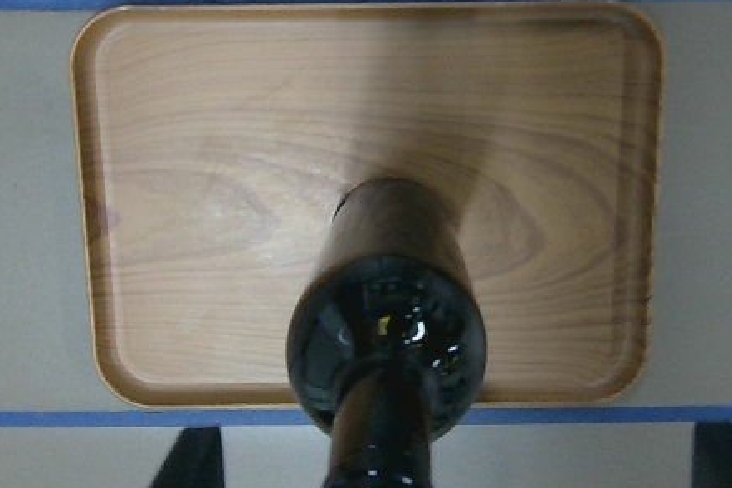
gap fingertips the tray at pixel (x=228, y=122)	284 mm
remaining stroke from the jaw tips to the bottle	88 mm
the bottle left or right of hand	left
